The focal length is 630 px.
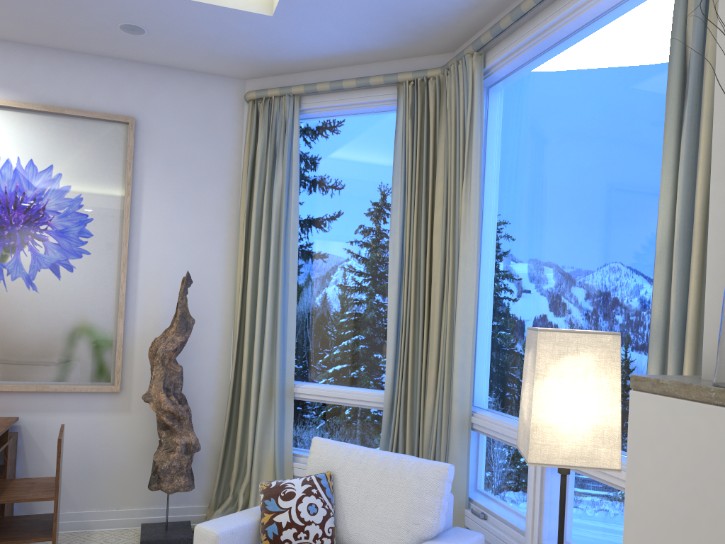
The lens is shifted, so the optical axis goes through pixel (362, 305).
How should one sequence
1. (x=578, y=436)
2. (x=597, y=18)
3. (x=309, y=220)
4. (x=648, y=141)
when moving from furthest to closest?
(x=309, y=220) → (x=597, y=18) → (x=648, y=141) → (x=578, y=436)

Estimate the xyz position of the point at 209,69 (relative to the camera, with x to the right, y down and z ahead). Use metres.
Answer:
(-0.84, -1.29, 3.42)

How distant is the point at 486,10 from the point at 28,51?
2.30 m

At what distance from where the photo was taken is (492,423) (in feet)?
8.29

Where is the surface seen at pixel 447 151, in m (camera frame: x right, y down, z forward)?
(0.39, -0.72, 2.91)

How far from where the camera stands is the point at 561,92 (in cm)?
232

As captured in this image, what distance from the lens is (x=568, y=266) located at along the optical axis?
2228 millimetres

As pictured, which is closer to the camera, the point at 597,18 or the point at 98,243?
the point at 597,18

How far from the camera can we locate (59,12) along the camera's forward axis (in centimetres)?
282

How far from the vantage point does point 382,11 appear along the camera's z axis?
8.74 feet

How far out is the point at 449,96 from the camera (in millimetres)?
2891

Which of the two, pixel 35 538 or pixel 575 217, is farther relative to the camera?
pixel 35 538

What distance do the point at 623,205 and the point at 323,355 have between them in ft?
6.01

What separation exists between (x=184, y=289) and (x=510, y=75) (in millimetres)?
1883

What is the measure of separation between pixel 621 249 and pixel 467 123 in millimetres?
1020

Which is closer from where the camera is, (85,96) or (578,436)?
(578,436)

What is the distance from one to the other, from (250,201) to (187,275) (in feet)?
1.79

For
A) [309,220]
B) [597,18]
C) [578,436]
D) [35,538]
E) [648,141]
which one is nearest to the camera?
[578,436]

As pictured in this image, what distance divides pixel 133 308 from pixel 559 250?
2.24 meters

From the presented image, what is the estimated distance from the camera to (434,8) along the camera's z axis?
2610 millimetres

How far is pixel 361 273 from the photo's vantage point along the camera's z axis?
3291 millimetres

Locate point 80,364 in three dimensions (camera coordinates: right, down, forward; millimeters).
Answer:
(-1475, 307, 3277)

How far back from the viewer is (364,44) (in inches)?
118
